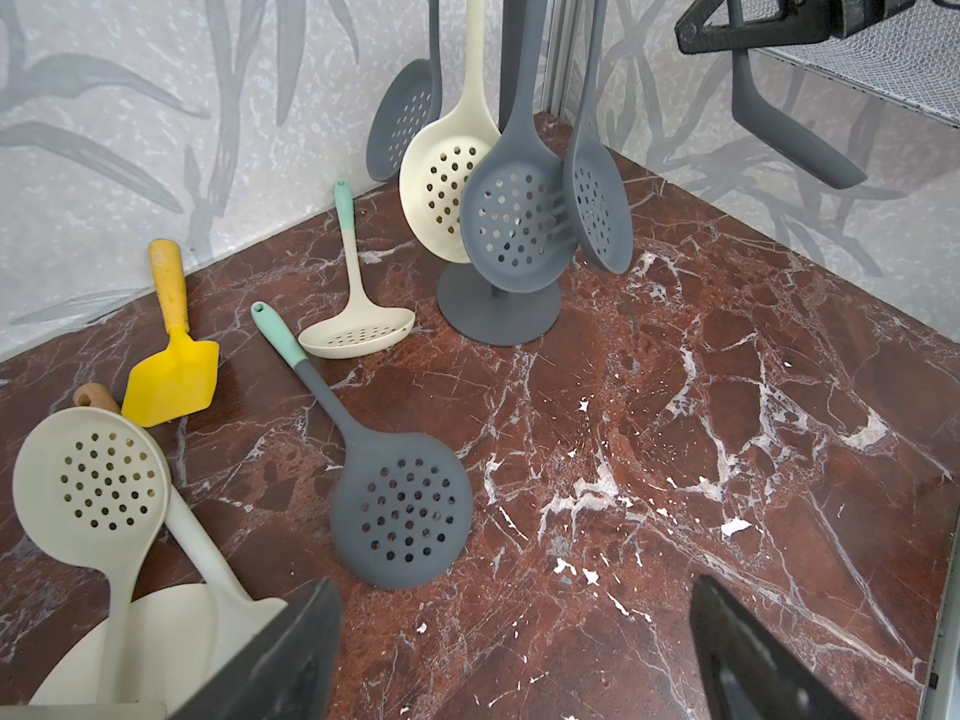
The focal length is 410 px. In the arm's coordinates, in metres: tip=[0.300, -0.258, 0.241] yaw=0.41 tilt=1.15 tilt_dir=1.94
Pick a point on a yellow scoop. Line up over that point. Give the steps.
Yellow scoop: pixel (173, 380)
Spot straight below the gripper: (484, 676)
Offset right in the picture ≈ -0.276 m
Offset up in the picture ≈ 0.192 m
Picture right, in the arm's axes = (cos(yaw), sin(yaw)) = (cos(0.41), sin(0.41)) = (0.917, 0.399)
Picture up, in the arm's axes = (-sin(yaw), cos(yaw)) = (-0.399, 0.917)
Move = offset right × picture right + offset up × picture up = -0.276 × (0.917, 0.399) + 0.192 × (-0.399, 0.917) = (-0.330, 0.066) m
New position = tip + move = (0.300, -0.258) + (-0.330, 0.066) = (-0.030, -0.192) m
Distance to move = √((-0.330)² + 0.066²) = 0.337 m
Lined up already (within 0.02 m)? 0.337 ≥ 0.02, so no
